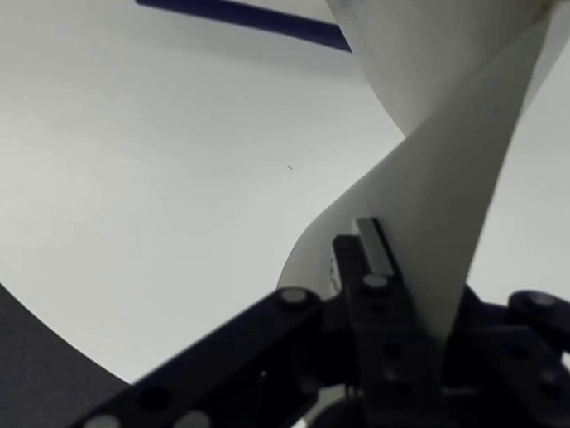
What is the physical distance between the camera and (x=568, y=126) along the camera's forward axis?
21.30 inches

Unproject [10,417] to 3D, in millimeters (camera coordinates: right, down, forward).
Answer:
(-1141, 843, 2352)

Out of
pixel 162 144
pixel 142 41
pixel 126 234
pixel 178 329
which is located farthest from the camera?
pixel 178 329

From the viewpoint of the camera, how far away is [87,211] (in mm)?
695

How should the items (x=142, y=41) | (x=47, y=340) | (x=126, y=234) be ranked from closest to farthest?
1. (x=142, y=41)
2. (x=126, y=234)
3. (x=47, y=340)

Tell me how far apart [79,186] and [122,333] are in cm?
25.2

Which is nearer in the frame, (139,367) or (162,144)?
(162,144)

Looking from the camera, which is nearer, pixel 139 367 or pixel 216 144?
pixel 216 144

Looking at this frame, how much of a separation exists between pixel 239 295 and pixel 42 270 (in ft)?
0.910

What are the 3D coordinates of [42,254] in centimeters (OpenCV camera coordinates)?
(-32.6, 5.4, 75.3)

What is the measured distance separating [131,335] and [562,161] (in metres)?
0.601

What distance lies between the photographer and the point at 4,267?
781 millimetres

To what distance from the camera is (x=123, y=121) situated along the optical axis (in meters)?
0.609

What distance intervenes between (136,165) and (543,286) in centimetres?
48.2

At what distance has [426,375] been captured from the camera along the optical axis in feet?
0.300

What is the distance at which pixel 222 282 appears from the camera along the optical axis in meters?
0.730

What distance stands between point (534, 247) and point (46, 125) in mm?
557

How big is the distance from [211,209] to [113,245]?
0.502 feet

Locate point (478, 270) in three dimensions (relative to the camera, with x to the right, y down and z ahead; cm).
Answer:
(22.0, 6.3, 65.6)

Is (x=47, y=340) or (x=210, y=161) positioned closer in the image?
(x=210, y=161)

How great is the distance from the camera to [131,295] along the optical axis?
2.527ft

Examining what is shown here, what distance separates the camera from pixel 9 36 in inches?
22.40

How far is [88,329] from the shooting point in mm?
828
